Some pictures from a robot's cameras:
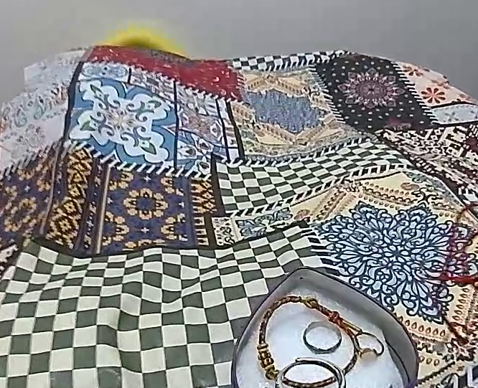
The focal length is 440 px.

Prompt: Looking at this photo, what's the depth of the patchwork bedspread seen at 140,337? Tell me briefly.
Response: Maybe 262 mm.

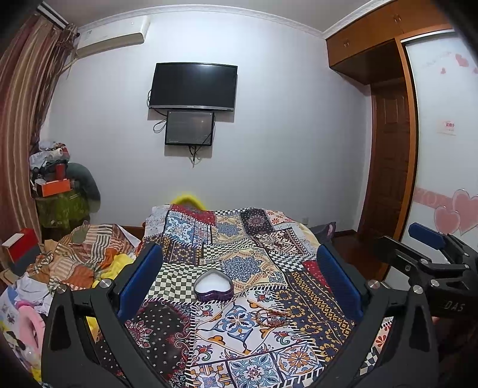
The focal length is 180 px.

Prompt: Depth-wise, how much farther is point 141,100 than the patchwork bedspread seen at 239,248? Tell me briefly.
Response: 651 mm more distance.

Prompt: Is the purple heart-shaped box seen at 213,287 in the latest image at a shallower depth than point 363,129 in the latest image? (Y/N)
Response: Y

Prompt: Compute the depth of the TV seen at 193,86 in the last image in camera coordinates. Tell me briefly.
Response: Roughly 1321 mm.

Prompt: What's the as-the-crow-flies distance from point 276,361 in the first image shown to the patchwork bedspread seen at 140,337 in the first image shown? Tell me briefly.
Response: Estimated: 92 mm.

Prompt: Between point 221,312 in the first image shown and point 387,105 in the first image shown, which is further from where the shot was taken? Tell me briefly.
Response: Farther: point 387,105 in the first image shown

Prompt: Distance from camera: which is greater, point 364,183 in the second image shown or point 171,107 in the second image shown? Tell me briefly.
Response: Point 364,183 in the second image shown, I'd say.

